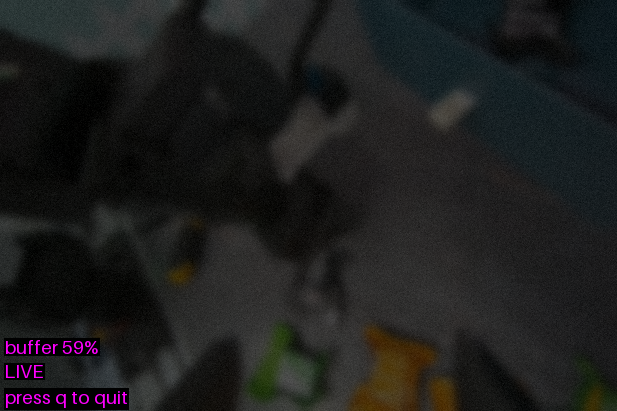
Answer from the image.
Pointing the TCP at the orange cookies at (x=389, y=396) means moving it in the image down.
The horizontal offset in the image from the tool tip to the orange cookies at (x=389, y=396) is 41 millimetres right.
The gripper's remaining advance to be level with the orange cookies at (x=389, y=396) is 108 millimetres.
